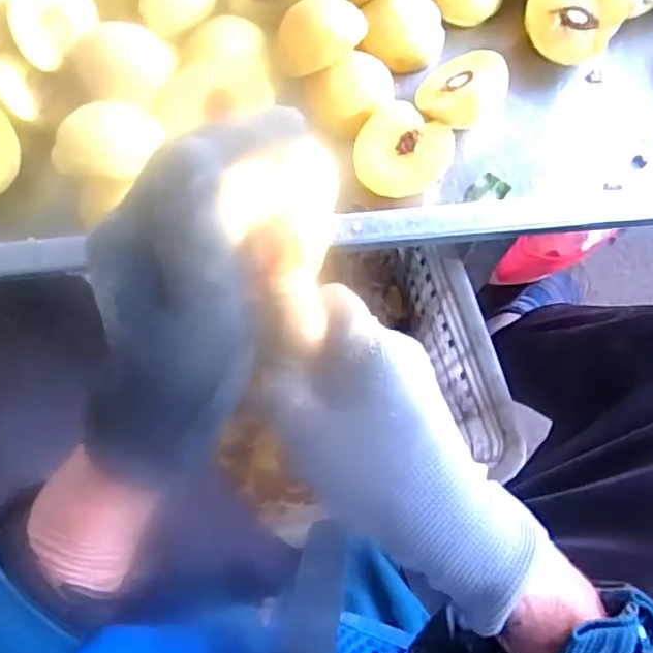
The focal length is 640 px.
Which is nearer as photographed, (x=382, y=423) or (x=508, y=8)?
(x=382, y=423)

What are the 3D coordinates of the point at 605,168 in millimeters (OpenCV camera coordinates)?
(214, -121, 485)

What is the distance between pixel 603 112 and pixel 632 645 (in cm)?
40.9

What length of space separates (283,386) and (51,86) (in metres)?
0.337

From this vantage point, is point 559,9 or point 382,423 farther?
point 559,9

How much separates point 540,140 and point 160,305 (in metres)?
0.386

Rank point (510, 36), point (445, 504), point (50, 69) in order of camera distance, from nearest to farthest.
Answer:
point (445, 504)
point (50, 69)
point (510, 36)

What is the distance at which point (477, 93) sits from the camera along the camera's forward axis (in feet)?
1.502

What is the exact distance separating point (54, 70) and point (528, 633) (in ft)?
1.496

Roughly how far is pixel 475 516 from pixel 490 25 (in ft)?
1.338

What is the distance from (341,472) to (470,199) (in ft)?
0.956

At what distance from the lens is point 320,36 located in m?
0.462

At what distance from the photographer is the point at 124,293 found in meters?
0.222

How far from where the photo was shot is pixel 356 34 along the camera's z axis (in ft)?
1.504

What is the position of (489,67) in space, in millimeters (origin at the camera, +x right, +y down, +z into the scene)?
(118, -188, 458)

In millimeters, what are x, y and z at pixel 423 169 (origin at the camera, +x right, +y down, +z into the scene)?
(70, -114, 462)

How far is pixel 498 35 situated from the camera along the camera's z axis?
500mm

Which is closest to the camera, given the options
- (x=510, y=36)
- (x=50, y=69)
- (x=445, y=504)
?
(x=445, y=504)

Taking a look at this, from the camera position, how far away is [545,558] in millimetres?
247

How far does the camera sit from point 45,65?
17.74 inches

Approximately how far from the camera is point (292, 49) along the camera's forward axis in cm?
46.9

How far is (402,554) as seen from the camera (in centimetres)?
24.1

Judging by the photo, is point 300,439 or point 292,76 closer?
point 300,439
